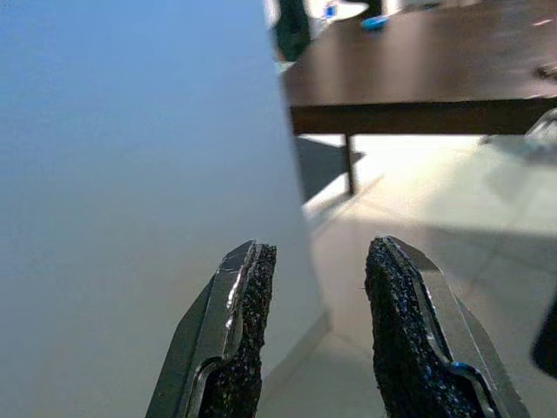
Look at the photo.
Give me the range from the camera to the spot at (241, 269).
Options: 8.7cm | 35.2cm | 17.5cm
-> 8.7cm
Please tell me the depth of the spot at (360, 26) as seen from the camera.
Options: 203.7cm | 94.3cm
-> 94.3cm
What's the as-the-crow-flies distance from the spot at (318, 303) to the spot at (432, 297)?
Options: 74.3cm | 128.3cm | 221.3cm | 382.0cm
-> 74.3cm
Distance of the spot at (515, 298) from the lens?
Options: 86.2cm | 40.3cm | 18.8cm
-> 86.2cm
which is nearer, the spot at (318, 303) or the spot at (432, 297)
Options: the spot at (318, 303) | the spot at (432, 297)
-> the spot at (432, 297)
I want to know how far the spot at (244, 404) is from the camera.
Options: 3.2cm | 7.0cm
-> 7.0cm
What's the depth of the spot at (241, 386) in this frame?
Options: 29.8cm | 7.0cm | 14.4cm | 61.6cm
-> 7.0cm
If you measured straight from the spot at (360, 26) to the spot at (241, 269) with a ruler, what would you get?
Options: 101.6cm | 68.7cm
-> 101.6cm
